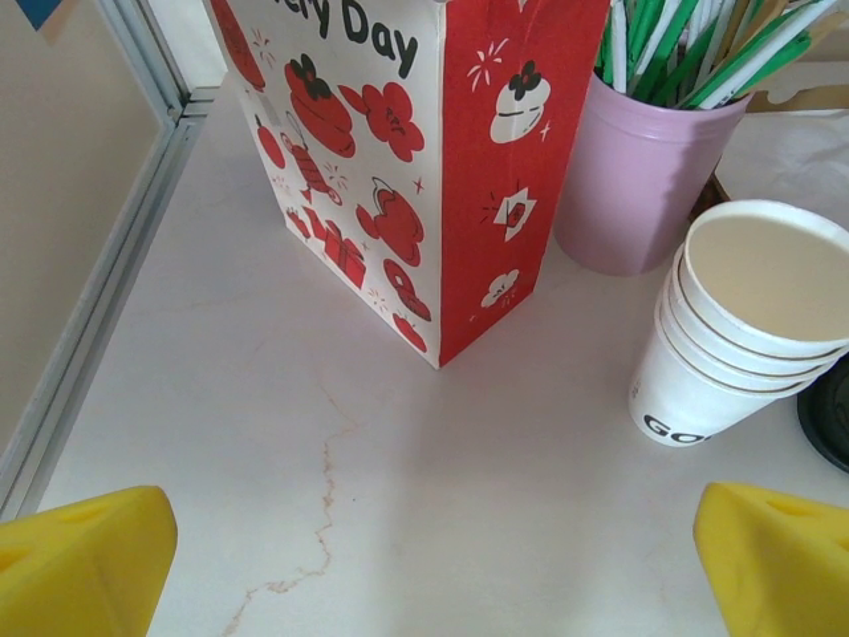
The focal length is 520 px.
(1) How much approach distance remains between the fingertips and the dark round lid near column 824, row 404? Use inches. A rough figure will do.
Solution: 9 in.
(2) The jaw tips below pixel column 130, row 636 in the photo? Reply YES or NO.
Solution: NO.
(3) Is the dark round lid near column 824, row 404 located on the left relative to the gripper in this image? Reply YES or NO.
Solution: NO.
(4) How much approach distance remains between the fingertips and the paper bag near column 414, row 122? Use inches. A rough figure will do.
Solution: 7 in.
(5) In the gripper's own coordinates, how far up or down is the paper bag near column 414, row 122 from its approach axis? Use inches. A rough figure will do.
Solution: Up 2 in.
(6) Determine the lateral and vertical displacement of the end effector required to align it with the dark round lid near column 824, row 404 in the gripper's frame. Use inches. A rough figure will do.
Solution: Right 10 in, then down 5 in.
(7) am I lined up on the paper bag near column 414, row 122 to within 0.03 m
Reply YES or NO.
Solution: NO.
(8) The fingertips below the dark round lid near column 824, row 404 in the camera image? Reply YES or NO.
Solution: YES.
